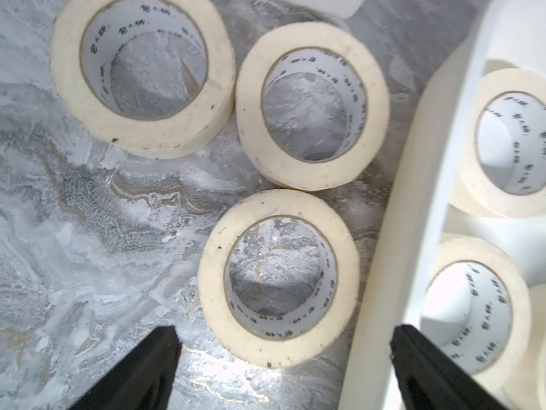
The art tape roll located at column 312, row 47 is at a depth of 0.193 meters.
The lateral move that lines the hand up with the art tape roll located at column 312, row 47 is 0.021 meters right.
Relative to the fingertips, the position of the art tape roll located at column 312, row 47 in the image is higher.
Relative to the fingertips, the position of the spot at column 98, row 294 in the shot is higher.
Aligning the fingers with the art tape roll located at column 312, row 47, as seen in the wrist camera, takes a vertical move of 0.090 meters up.
